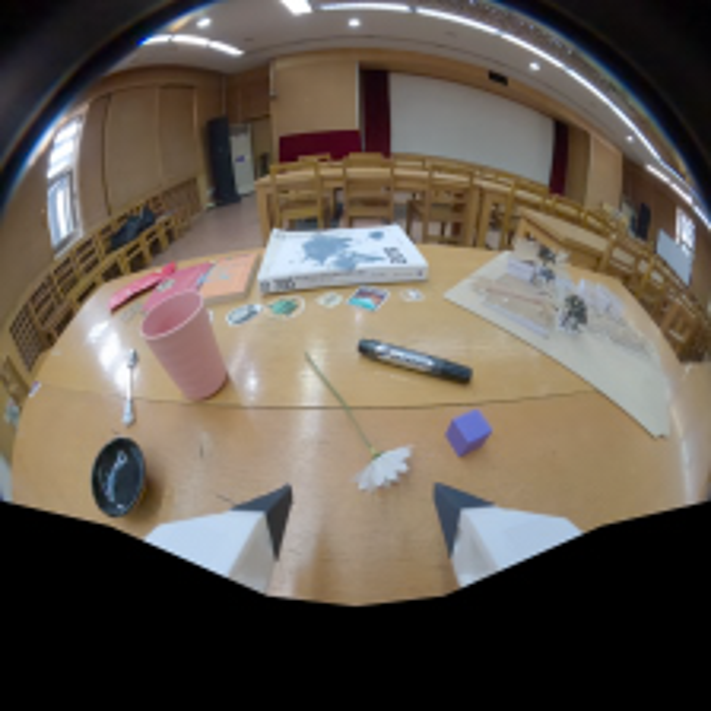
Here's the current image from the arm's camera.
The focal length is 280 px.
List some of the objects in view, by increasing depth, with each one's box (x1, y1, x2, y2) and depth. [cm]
- white flower: [356, 444, 413, 492], 20.8 cm
- pink cup: [143, 292, 229, 400], 21.6 cm
- purple cube: [448, 409, 492, 457], 22.2 cm
- black marker: [359, 340, 473, 384], 31.5 cm
- small sticker: [225, 305, 263, 327], 40.4 cm
- small sticker: [267, 295, 305, 321], 41.1 cm
- small sticker: [317, 292, 343, 308], 42.1 cm
- small sticker: [349, 286, 390, 311], 42.7 cm
- orange booklet: [200, 254, 260, 305], 46.4 cm
- white book: [257, 225, 429, 292], 47.0 cm
- red packet: [108, 263, 175, 311], 50.0 cm
- wooden chair: [343, 152, 394, 225], 185.2 cm
- wooden chair: [270, 162, 330, 229], 189.4 cm
- wooden chair: [406, 165, 476, 244], 205.0 cm

